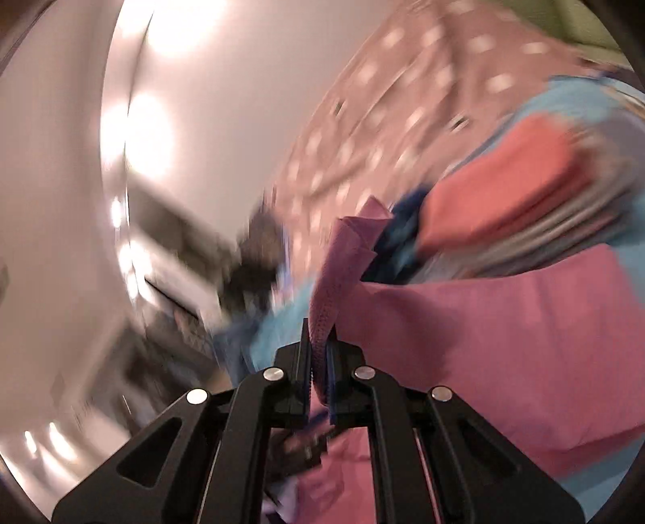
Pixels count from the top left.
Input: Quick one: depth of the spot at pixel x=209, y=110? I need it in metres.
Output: approximately 1.195 m
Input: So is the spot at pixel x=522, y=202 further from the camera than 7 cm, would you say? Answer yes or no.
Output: yes
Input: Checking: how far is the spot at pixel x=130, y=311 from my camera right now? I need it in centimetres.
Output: approximately 374.0 cm
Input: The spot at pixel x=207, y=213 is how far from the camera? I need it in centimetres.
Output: approximately 179.7 cm
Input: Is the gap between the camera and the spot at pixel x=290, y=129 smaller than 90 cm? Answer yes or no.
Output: no
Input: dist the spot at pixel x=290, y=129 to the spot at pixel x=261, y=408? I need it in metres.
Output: approximately 1.324 m
